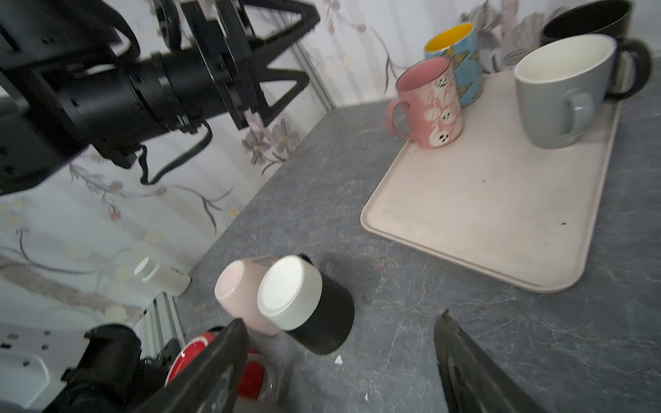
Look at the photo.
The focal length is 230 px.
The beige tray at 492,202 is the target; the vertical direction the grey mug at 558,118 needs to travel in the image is down.
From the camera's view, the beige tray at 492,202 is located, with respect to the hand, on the right.
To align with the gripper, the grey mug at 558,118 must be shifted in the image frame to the left.
